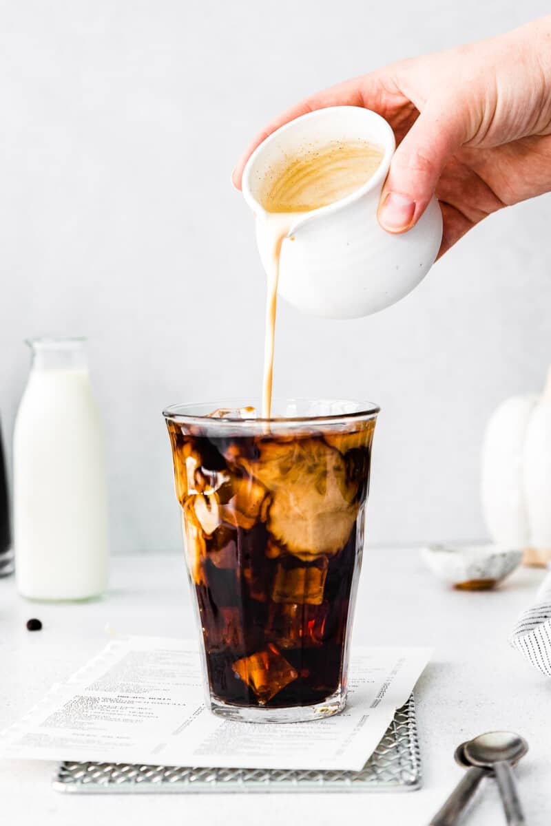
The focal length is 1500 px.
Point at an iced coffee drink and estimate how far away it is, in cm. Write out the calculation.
Position in the image: (273, 550)
Opposite edges: (276, 406), (278, 718)
Apparent size = √((278 - 276)² + (718 - 406)²) = 312 px
True size ≈ 12.4 cm
Distance = focal length · true size / apparent size = 1500 · 12.4 / 312 = 59.6 cm
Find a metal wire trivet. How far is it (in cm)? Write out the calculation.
Position in the image: (193, 779)
Opposite edges: (54, 786), (418, 759)
Apparent size = √((418 - 54)² + (786 - 759)²) = 365 px
True size ≈ 13.3 cm
Distance = focal length · true size / apparent size = 1500 · 13.3 / 365 = 54.7 cm
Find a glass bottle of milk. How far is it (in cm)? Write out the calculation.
Position in the image: (58, 478)
Opposite edges: (58, 339), (60, 599)
Apparent size = √((60 - 58)² + (599 - 339)²) = 260 px
True size ≈ 14.7 cm
Distance = focal length · true size / apparent size = 1500 · 14.7 / 260 = 84.8 cm
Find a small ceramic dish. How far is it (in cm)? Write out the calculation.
Position in the image: (471, 564)
Opposite edges: (423, 561), (517, 566)
Apparent size = √((517 - 423)² + (566 - 561)²) = 94 px
True size ≈ 5.4 cm
Distance = focal length · true size / apparent size = 1500 · 5.4 / 94 = 86.2 cm
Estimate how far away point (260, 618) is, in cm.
59.8
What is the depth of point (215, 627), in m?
0.608
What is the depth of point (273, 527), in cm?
59.1
